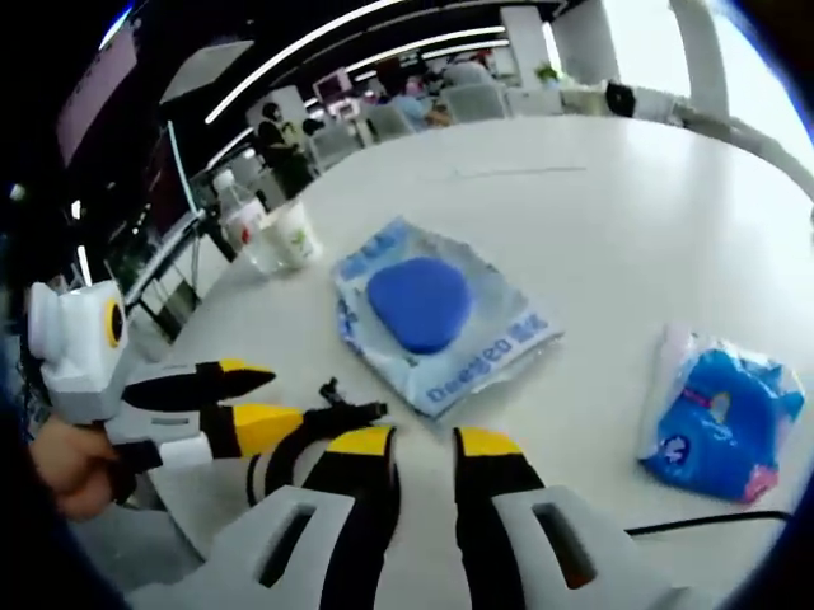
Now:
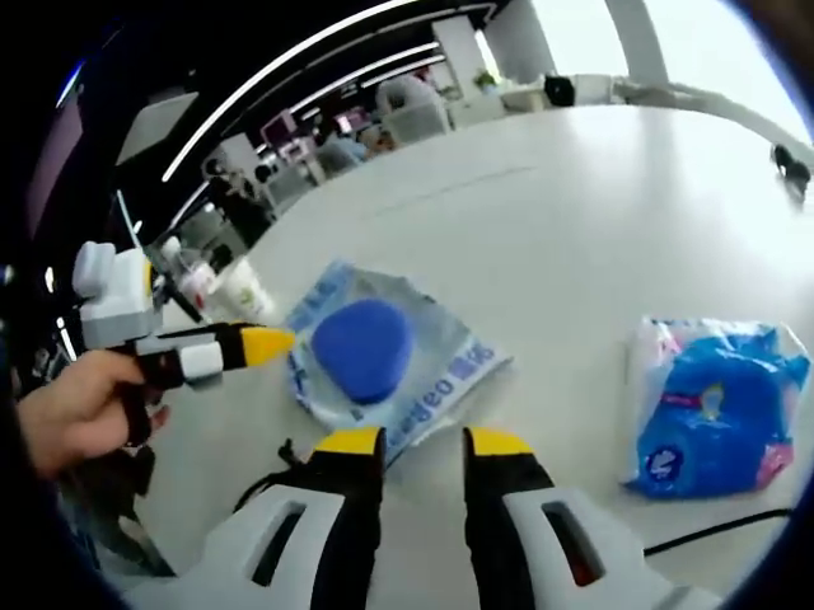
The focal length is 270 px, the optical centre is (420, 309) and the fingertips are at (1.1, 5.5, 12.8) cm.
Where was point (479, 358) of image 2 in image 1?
[535, 327]
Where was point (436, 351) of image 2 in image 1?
[496, 314]
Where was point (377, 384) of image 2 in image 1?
[433, 337]
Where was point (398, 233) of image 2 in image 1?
[458, 203]
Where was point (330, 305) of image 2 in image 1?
[387, 258]
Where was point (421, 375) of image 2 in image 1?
[480, 333]
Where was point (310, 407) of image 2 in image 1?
[361, 349]
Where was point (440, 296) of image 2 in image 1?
[500, 265]
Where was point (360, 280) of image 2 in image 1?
[422, 239]
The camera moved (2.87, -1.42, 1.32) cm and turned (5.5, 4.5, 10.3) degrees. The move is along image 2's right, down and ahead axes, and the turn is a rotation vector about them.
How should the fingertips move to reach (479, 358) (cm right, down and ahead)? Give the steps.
Match in image 1: (535, 327)
Lens distortion: too large to triangulate
Depth by eye ≈ 15.1 cm
Right of the camera = (x - centre x) * depth / focal length = (479 - 420) * 15.1 / 270 = 3.3 cm
Down from the camera = (y - centre y) * depth / focal length = (358 - 309) * 15.1 / 270 = 2.7 cm
Offset = (right, down, depth) - fingertips = (3.3, 2.7, 15.1) - (1.1, 5.5, 12.8) = (2.2, -2.8, 2.3) cm
Between the fingers? no
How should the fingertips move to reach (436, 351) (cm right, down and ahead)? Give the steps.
Match in image 1: (496, 314)
Lens distortion: small
Without the rotation = (496, 314) rotated by (-5.5, -4.5, -10.3) degrees = (476, 328)
Parallax in x = 476 - 436 = 40 px
Pixels from centre = 476 - 420 = 56 px
Depth = (focal length * move right - pixels from centre * move ahead) / parallax = (270 * 2.87 - 56 * 1.32) / 40 = (774.9 - 73.92) / 40 = 700.98 / 40 = 17.5 cm
Right of the camera = (x - centre x) * depth / focal length = (436 - 420) * 17.5 / 270 = 1.0 cm
Down from the camera = (y - centre y) * depth / focal length = (351 - 309) * 17.5 / 270 = 2.7 cm
Offset = (right, down, depth) - fingertips = (1.0, 2.7, 17.5) - (1.1, 5.5, 12.8) = (-0.1, -2.8, 4.7) cm
Between the fingers? no
